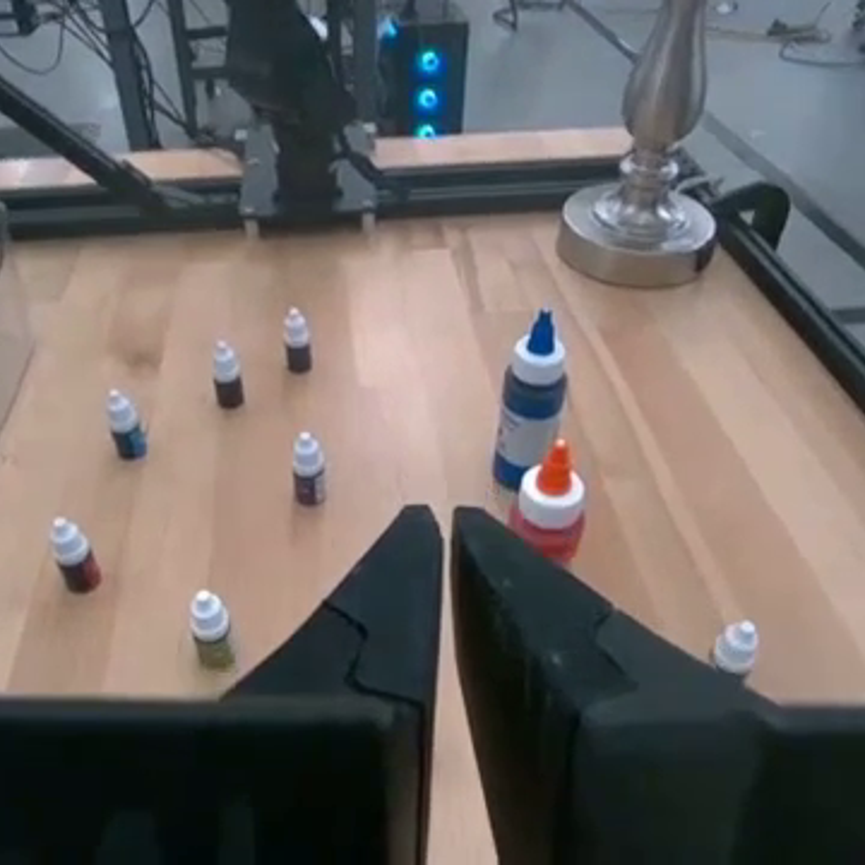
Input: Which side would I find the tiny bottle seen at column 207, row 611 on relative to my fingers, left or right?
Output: Left.
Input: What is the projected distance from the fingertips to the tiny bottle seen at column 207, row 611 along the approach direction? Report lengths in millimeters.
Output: About 216 millimeters.
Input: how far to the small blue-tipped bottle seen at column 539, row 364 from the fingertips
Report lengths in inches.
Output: About 12.7 inches.
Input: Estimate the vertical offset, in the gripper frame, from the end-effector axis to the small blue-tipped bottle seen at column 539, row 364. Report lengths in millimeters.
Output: Down by 59 millimeters.
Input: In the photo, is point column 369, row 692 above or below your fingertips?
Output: Below.
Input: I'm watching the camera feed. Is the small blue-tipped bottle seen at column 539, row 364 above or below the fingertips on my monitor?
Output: Above.
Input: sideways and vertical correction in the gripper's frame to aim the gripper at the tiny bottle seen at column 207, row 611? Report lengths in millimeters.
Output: Left by 86 millimeters and down by 153 millimeters.
